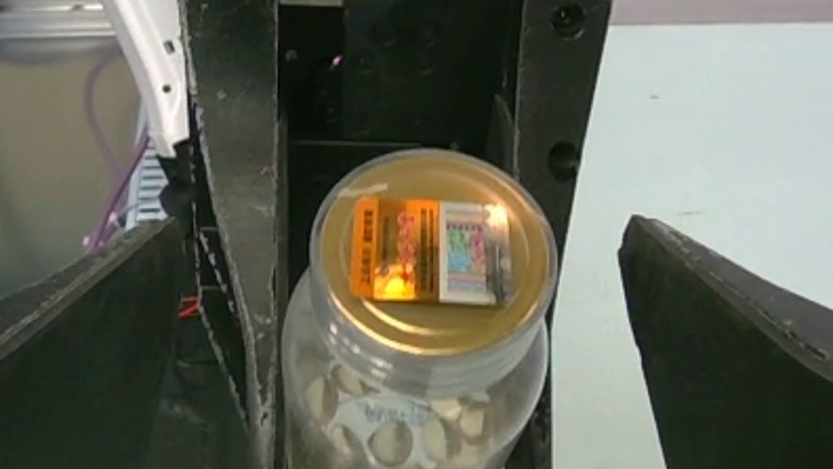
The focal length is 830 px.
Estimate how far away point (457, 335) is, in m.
0.128
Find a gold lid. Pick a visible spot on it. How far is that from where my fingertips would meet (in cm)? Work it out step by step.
Where the fingertips would meet: pixel (400, 231), depth ≈ 14.9 cm
Gold lid: pixel (419, 331), depth ≈ 12.8 cm
Forward = object depth − fingertip depth = 12.8 − 14.9 = -2.1 cm
Right of the fingertips ≈ 0.3 cm
Down from the fingertips ≈ 1.3 cm
Total distance = √(forward² + right² + down²) = √((-2.1)² + 0.3² + 1.3²) = 2.5 cm
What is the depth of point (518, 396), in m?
0.150
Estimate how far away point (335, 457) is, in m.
0.156
